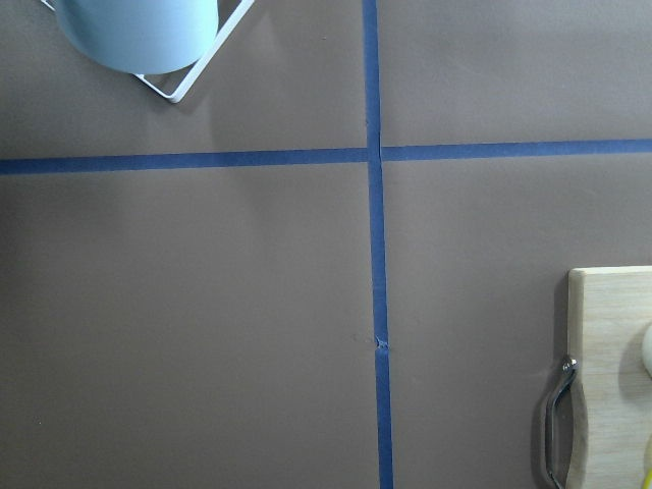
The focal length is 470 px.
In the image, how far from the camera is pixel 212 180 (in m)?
0.321

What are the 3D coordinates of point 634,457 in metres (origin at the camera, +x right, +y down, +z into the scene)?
(0.220, 0.151, 0.337)

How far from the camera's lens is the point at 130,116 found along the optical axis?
314 millimetres

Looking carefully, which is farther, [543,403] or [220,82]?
[543,403]

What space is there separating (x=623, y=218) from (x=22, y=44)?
16.92 inches

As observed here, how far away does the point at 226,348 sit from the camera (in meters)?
0.328

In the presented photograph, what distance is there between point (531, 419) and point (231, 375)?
0.219m

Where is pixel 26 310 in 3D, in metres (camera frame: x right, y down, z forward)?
(-0.201, 0.042, 0.317)

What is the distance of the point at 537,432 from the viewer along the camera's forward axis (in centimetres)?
34.7

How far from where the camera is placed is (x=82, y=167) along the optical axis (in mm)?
314

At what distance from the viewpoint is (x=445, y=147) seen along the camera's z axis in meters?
0.331

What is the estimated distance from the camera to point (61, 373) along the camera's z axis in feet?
1.052

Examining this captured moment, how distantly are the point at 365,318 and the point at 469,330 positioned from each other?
0.248ft

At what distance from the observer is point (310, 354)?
1.090 ft

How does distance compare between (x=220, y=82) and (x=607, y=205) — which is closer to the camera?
(x=220, y=82)

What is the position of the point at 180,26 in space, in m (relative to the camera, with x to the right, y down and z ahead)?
(-0.066, -0.099, 0.213)

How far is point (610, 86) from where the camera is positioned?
336 mm

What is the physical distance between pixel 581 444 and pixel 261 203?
285mm

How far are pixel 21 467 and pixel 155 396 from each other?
0.103m

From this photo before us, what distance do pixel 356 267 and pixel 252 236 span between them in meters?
0.075
